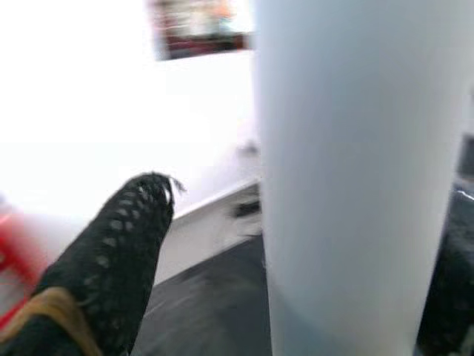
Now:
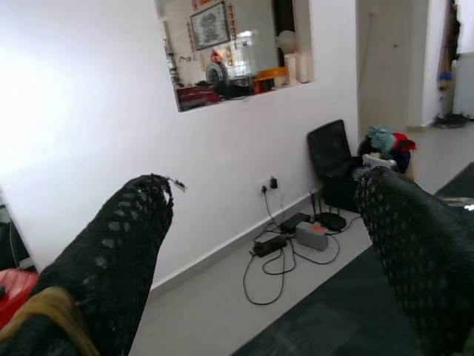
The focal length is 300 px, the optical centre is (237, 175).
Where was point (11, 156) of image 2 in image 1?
out of view
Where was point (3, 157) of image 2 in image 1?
out of view
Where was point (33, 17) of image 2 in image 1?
out of view
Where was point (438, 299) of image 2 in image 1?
on the gripper
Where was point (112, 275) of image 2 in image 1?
on the gripper
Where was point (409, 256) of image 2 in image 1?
on the gripper
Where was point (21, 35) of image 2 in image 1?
out of view
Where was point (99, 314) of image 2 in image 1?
on the gripper
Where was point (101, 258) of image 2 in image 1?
on the gripper
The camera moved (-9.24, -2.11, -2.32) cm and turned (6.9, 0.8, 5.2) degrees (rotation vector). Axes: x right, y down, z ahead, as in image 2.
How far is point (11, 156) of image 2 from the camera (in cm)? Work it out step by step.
Match in image 1: out of view, so can't triangulate
Depth ≈ 93.8 cm
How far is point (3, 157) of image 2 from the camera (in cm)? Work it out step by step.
Match in image 1: out of view, so can't triangulate
Depth ≈ 92.7 cm
